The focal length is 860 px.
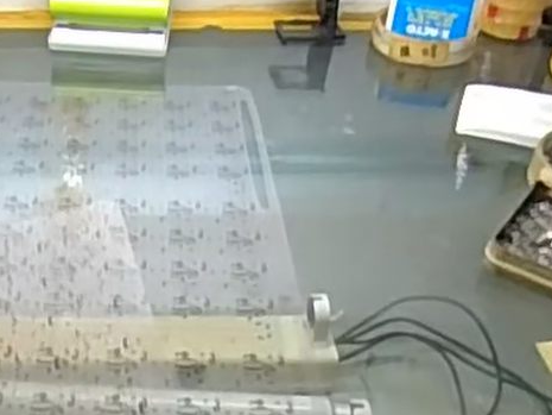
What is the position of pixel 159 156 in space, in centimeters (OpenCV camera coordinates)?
(-7.8, -3.4, 57.4)

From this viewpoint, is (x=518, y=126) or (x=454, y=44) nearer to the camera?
(x=518, y=126)

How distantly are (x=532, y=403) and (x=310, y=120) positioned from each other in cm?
37.4

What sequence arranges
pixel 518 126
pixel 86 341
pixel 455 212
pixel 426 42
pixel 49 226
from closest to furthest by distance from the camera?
pixel 86 341 < pixel 49 226 < pixel 518 126 < pixel 426 42 < pixel 455 212

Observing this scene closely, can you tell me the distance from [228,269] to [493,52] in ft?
1.485

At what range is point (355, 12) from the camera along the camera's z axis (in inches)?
32.34

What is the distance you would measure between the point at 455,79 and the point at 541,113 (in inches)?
4.55

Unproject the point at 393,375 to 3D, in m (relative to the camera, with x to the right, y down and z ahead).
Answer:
(0.084, 0.124, 0.665)

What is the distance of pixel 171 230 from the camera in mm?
505

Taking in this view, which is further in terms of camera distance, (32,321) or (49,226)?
(49,226)

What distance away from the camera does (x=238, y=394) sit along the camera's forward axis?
40.7 cm

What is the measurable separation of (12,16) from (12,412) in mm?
478

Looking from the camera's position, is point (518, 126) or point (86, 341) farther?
point (518, 126)

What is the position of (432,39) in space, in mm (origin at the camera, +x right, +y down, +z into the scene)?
(126, -139, 745)

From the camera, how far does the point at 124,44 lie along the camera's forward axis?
706 millimetres

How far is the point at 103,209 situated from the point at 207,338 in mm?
120

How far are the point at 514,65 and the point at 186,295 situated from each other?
49.6 centimetres

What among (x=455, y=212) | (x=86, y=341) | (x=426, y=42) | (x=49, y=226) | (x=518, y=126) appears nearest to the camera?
(x=86, y=341)

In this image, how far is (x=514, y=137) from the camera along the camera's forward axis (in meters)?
0.633

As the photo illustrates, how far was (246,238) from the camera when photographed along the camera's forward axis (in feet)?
1.674

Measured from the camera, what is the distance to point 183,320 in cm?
44.2

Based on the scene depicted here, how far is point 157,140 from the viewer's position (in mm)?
589

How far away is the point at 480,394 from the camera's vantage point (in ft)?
2.136
